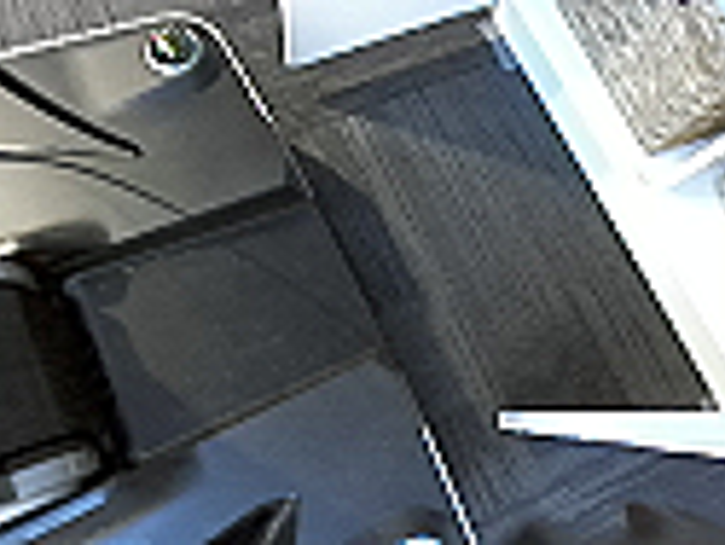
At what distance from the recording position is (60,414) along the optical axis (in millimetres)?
372

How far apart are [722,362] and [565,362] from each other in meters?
0.215

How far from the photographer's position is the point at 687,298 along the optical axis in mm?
727

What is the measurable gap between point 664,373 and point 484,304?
0.953 feet

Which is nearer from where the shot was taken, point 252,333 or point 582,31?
point 252,333

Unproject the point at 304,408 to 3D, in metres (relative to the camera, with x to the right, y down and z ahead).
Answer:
(-0.051, 0.121, 0.450)

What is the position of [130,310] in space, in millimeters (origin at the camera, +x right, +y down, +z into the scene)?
(-214, 35, 473)

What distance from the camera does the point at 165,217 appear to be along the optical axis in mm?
480

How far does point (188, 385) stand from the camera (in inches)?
18.29

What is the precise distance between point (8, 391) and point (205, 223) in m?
0.218

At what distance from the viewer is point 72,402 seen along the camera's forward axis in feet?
1.291

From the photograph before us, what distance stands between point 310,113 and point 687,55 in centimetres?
52.8

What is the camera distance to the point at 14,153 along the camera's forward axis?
473mm

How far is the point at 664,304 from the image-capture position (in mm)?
770

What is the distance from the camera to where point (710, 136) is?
2.415ft

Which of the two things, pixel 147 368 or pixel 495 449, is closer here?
pixel 147 368

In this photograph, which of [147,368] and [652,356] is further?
[652,356]
